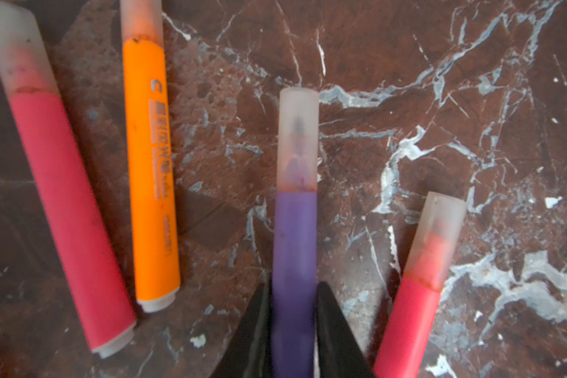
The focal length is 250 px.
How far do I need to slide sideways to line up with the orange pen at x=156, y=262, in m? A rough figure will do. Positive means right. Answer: -0.05
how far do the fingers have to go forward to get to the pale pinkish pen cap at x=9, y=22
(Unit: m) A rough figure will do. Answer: 0.05
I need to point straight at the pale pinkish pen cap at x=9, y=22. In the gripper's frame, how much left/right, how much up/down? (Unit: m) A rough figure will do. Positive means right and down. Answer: (-0.11, -0.09)
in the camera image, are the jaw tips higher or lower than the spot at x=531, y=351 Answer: higher
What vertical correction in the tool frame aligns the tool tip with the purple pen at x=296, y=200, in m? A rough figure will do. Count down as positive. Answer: -0.04
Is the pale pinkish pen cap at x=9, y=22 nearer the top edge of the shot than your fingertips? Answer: yes
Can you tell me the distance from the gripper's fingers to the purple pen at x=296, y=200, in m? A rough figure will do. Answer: 0.04
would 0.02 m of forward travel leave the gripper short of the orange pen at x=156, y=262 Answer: no
